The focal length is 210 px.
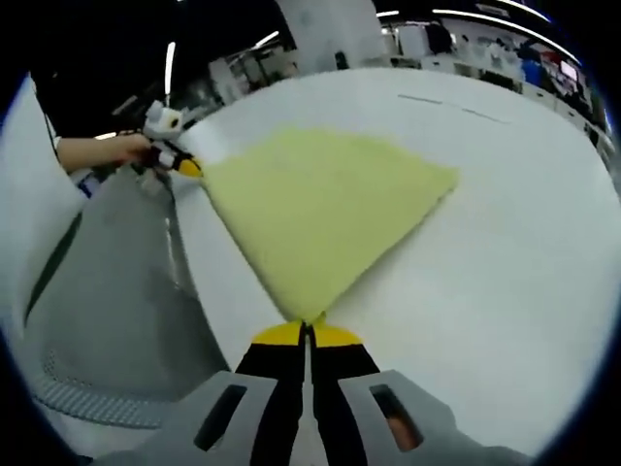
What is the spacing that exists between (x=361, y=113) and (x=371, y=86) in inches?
11.64

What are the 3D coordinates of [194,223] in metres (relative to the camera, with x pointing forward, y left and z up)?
(0.276, 0.169, 0.015)

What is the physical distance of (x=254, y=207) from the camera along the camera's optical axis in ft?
0.748

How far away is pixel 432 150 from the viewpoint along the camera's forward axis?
21.7 cm

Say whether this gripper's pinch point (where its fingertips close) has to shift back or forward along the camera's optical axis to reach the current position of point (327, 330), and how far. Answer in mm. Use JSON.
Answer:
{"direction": "back", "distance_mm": 32}

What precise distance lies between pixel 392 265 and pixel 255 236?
12.8 centimetres

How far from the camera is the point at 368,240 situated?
0.152 m

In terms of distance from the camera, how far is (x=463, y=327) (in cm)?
9.4

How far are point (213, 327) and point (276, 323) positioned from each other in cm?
6.2

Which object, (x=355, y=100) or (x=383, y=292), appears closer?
(x=383, y=292)

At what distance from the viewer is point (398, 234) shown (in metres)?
0.146

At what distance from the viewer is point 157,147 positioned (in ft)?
1.019

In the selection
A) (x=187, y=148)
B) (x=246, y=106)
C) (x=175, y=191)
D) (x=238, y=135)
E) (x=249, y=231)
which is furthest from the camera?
(x=246, y=106)

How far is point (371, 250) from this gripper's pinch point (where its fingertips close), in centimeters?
5.8

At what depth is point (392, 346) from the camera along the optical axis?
10.7 centimetres

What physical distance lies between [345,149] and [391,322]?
226mm

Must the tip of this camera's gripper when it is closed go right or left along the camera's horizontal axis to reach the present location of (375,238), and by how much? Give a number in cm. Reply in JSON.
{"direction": "right", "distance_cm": 4.0}

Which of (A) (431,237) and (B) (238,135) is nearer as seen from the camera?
(A) (431,237)

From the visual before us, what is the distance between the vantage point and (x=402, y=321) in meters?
0.115

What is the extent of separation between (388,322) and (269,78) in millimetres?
5726

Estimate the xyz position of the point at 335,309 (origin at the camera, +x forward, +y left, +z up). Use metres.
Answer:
(0.137, -0.020, -0.053)

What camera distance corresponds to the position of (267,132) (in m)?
0.442

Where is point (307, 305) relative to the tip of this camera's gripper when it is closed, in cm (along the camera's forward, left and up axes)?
(0.8, 1.1, 0.6)

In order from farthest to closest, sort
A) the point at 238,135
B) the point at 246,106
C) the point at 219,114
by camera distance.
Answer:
the point at 219,114, the point at 246,106, the point at 238,135

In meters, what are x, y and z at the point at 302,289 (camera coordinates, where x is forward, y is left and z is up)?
(0.145, 0.004, -0.041)

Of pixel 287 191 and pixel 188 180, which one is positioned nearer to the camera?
pixel 287 191

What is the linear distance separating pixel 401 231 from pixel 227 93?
5819 mm
